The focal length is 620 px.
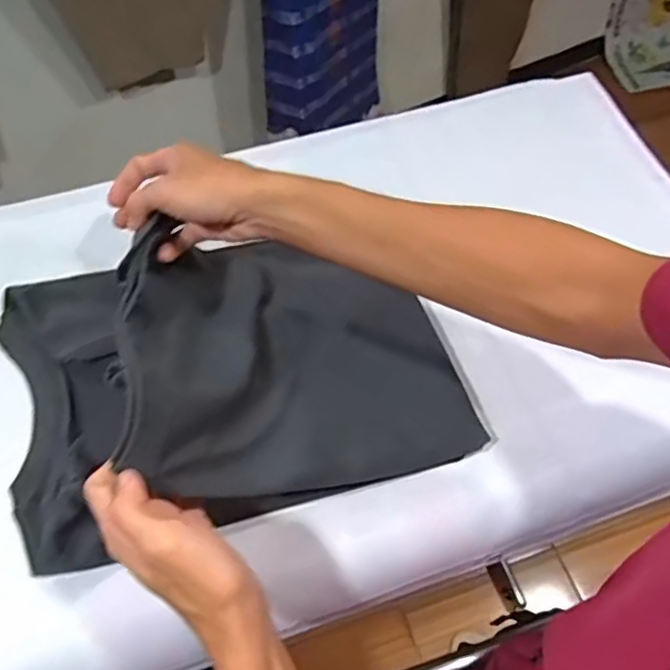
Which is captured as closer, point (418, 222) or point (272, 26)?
point (418, 222)

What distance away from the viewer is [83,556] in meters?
0.449

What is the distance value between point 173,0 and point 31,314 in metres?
1.190

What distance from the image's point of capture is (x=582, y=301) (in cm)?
40.3

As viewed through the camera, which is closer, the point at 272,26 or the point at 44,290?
the point at 44,290

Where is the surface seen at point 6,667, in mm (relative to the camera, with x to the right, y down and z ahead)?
(-230, 233, 419)

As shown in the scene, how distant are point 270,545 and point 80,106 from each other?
1.460 metres

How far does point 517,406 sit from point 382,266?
18.0 centimetres

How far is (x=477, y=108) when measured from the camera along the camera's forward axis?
706 millimetres

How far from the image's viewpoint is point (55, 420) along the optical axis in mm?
512

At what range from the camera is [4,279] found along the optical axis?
1.893 ft

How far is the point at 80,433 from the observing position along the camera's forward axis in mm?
506

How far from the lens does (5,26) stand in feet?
4.482

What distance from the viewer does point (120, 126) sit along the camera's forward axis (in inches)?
65.26

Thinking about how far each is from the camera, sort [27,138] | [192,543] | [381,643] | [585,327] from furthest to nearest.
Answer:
[27,138] > [381,643] > [585,327] > [192,543]

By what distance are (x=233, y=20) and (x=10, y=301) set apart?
50.06 inches

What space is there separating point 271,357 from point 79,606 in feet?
0.765

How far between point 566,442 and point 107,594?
382 mm

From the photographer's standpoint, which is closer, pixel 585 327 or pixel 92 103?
pixel 585 327

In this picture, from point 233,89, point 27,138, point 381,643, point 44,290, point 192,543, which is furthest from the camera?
point 233,89

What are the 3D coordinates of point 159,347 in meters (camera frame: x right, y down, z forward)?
(-0.120, 0.009, 0.422)

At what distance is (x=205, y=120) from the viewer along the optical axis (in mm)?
1762

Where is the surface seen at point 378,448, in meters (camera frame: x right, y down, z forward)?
(0.033, 0.087, 0.475)
